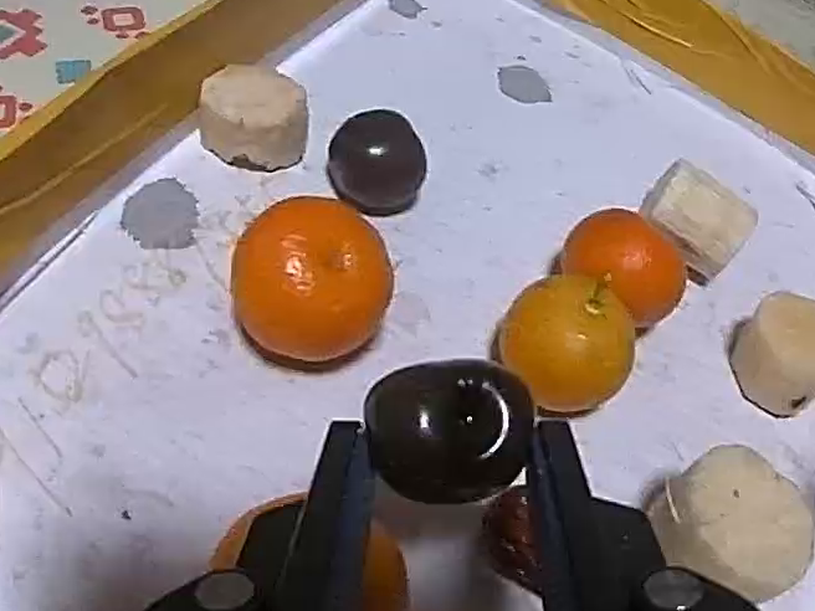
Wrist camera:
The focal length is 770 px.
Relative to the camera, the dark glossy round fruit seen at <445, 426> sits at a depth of 10.8 cm.
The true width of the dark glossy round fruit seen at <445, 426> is 2.4 cm.
